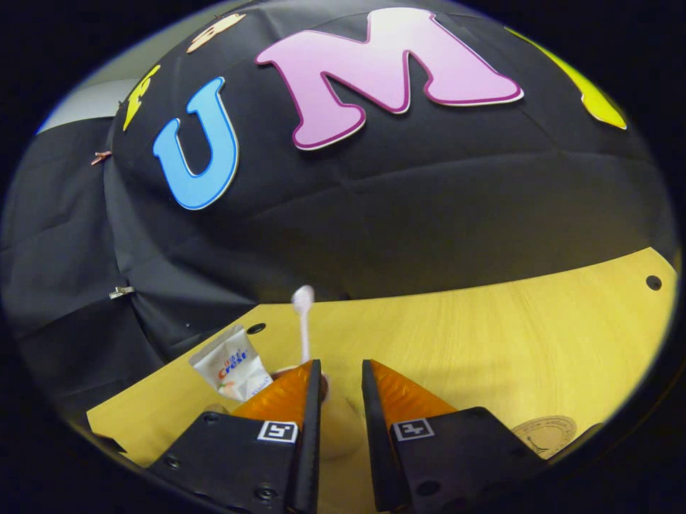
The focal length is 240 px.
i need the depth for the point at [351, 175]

Approximately 13.2 inches.

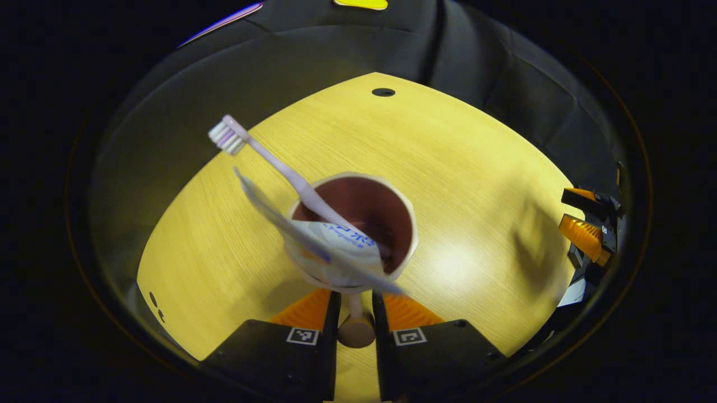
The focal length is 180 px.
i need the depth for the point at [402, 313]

Approximately 3.4 inches.

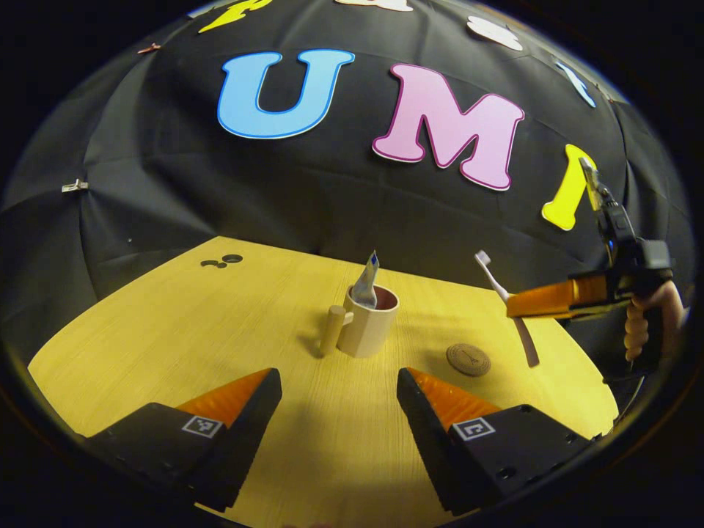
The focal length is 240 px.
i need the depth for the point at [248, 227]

Approximately 22.9 inches.

